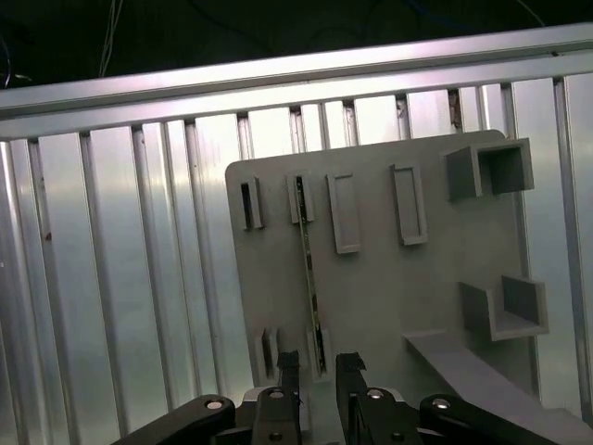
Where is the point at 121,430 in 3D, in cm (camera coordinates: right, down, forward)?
(-13.5, 15.8, 28.1)

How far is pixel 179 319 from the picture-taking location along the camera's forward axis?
0.28 metres

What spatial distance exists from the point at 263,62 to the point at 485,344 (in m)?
0.27

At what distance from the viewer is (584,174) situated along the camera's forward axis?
274 mm

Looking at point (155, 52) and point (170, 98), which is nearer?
point (170, 98)

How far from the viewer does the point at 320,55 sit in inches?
10.63

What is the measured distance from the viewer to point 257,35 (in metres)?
1.08

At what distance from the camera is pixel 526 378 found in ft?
0.91

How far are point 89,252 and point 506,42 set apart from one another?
13.81 inches

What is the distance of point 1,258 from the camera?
0.905 feet

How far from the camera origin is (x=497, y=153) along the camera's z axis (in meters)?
0.25

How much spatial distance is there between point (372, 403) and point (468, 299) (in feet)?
0.59

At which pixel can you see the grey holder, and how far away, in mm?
[388, 307], 269 mm

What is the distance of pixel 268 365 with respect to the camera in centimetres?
25.4

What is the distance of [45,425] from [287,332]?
0.663 feet

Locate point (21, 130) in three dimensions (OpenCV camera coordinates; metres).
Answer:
(-0.206, -0.072, 0.271)
